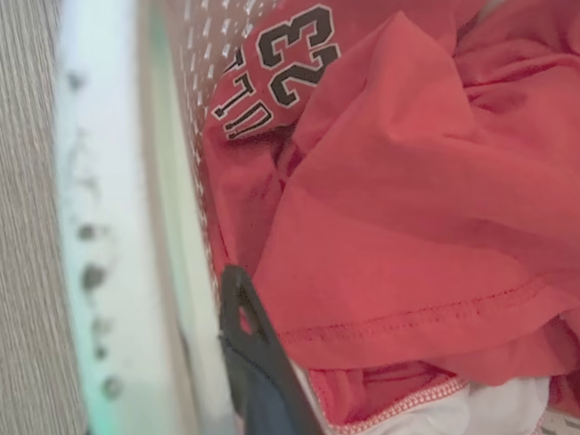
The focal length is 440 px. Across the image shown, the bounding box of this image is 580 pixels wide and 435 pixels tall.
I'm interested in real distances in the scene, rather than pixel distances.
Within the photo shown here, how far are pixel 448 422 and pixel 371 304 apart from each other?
0.062m

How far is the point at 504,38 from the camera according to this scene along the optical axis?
7.49 inches

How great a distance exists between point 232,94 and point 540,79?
111 millimetres

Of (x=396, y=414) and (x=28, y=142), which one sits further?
(x=28, y=142)

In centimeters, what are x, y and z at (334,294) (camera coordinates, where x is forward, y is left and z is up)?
(15.3, -1.5, -2.6)

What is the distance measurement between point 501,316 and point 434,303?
2.5cm

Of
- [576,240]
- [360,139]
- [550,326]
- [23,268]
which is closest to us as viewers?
[360,139]

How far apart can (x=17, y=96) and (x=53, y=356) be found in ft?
0.487

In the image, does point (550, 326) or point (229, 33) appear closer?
point (229, 33)

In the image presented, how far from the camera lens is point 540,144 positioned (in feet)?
0.521

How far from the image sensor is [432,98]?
0.141 metres

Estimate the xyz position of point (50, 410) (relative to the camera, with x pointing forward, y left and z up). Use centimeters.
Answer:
(21.8, 13.1, -10.6)

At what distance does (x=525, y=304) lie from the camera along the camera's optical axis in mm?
166

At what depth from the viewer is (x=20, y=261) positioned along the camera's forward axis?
0.721 ft

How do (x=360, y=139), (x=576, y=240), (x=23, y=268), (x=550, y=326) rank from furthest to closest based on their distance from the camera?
(x=23, y=268) → (x=550, y=326) → (x=576, y=240) → (x=360, y=139)

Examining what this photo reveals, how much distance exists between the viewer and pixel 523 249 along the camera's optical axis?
0.160 meters

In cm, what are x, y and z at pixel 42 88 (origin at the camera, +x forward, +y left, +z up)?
(22.8, 14.1, 7.4)

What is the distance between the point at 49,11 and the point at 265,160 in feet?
0.559

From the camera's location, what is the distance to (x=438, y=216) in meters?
0.152

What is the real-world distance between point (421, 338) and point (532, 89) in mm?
95

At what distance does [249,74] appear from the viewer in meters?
0.170

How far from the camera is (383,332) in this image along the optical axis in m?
0.158

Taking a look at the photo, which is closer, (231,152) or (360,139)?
(360,139)
